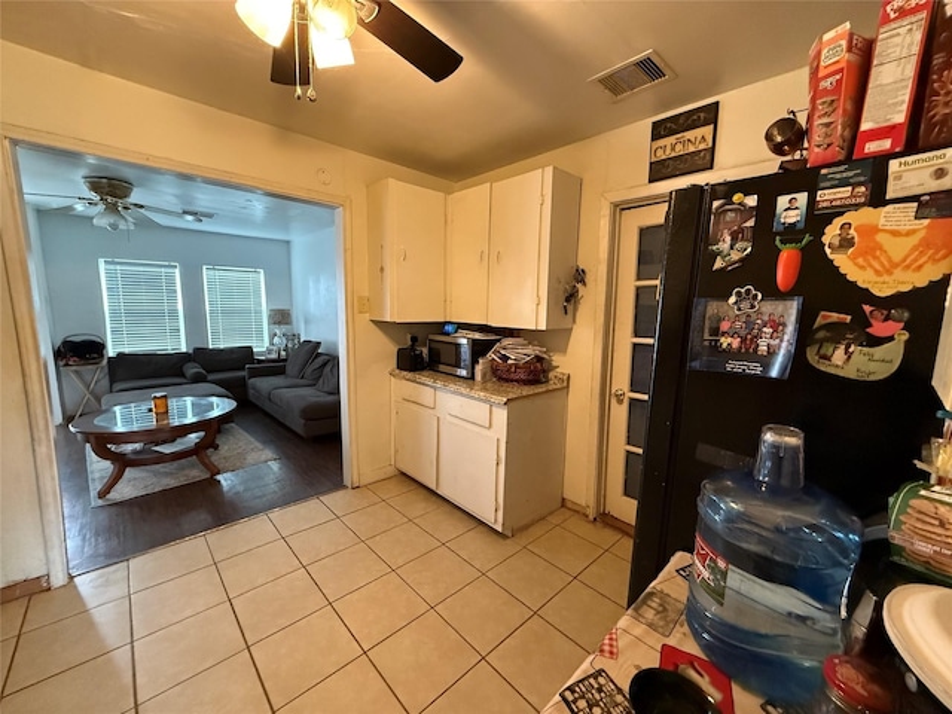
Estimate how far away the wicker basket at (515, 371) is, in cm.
245.7
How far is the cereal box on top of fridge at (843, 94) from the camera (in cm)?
78.1
